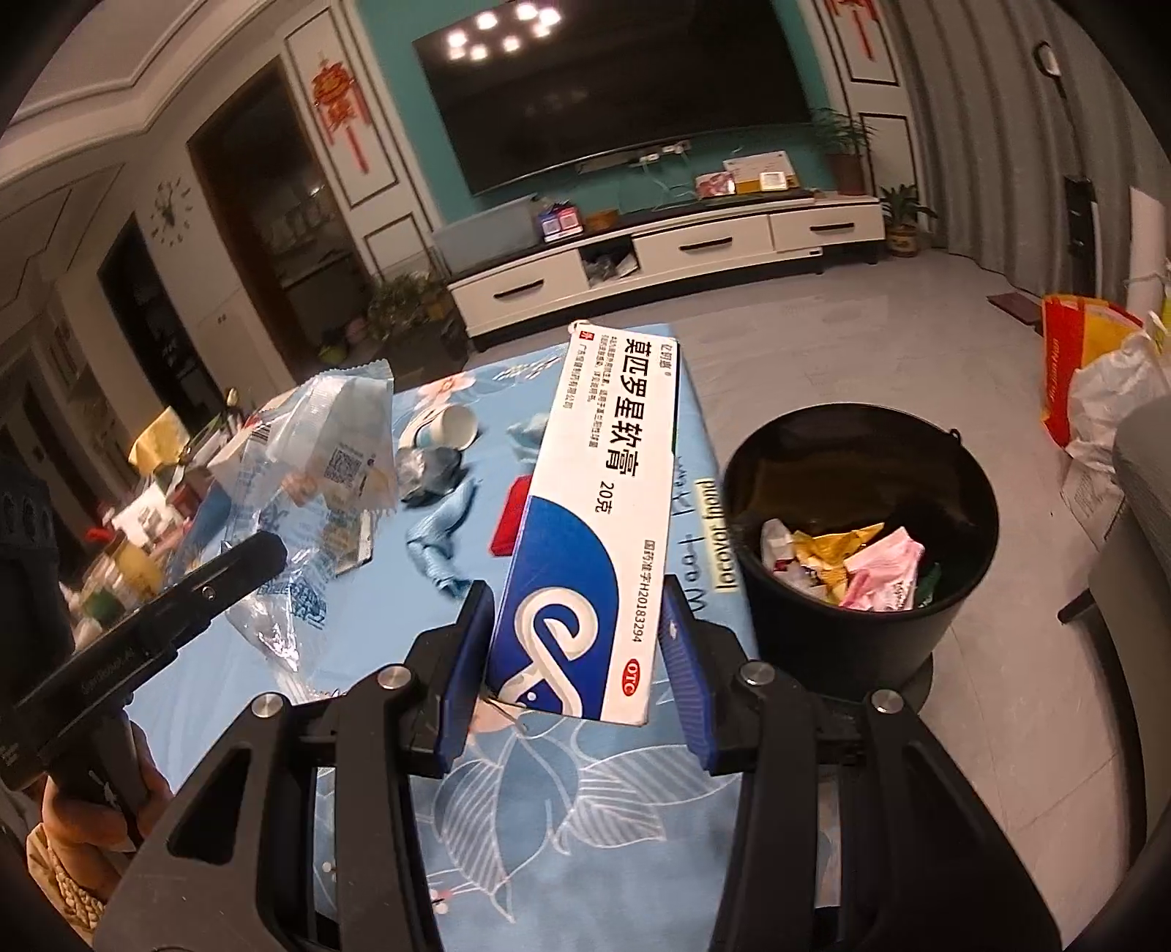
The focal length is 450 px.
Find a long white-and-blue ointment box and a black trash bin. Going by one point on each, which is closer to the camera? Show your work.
Long white-and-blue ointment box: pixel (601, 528), depth ≈ 12.0 cm
Black trash bin: pixel (864, 543), depth ≈ 36.8 cm
Compare the depths: 12.0 < 36.8
Answer: long white-and-blue ointment box
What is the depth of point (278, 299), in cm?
241.9
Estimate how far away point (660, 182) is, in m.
1.76
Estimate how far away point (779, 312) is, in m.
1.50
